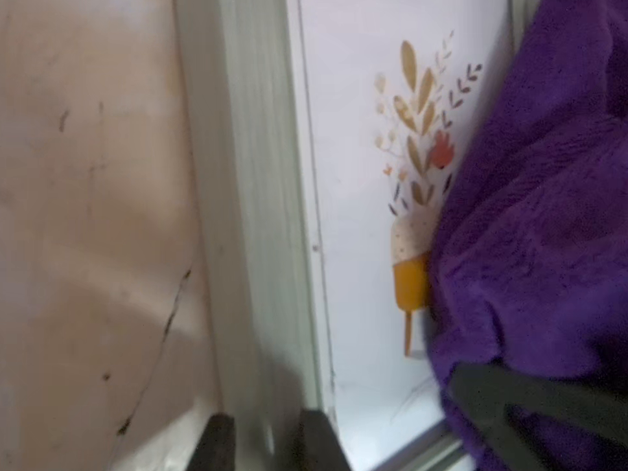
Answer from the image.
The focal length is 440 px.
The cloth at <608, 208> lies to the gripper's right.
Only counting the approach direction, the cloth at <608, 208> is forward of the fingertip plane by 45 millimetres.
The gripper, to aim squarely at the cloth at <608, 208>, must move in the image up.
